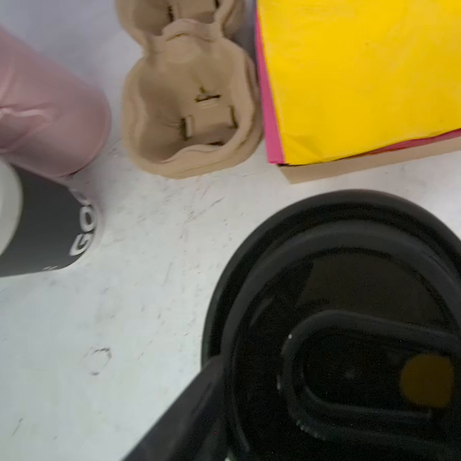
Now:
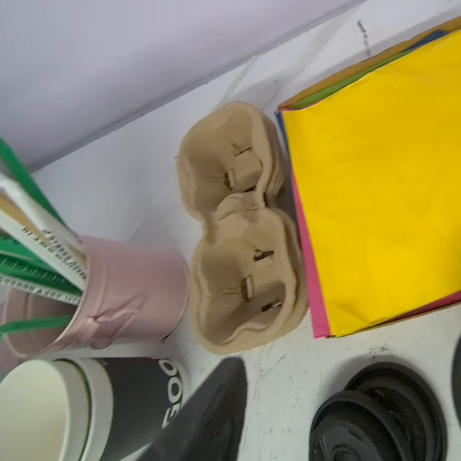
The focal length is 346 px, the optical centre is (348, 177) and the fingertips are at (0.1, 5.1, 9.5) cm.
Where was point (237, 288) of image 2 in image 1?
[176, 123]
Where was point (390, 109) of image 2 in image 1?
out of view
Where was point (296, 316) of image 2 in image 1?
[249, 146]
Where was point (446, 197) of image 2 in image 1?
[406, 63]
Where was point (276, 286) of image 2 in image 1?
[220, 128]
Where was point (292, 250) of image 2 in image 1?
[250, 84]
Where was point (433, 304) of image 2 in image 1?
[384, 148]
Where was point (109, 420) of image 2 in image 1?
[14, 220]
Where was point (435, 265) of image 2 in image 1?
[389, 117]
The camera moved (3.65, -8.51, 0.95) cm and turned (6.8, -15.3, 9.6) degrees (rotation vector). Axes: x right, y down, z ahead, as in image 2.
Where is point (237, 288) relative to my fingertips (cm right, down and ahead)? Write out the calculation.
In image 1: (176, 123)
Lens distortion: small, but non-square pixels can throw off triangulation
Depth by eye ≈ 32.8 cm
Right of the camera ≈ -10.5 cm
Down from the camera ≈ 9.9 cm
From the fingertips = (right, down, depth) - fingertips = (-10.5, 9.9, 32.8) - (0.1, 5.1, 9.5) = (-10.6, 4.8, 23.3) cm
Between the fingers? no
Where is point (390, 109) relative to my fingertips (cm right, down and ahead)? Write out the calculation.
In image 1: out of view, so can't triangulate
Depth by eye ≈ 31.1 cm
Right of the camera ≈ 3.8 cm
Down from the camera ≈ -5.6 cm
From the fingertips = (right, down, depth) - fingertips = (3.8, -5.6, 31.1) - (0.1, 5.1, 9.5) = (3.7, -10.7, 21.6) cm
Between the fingers? no
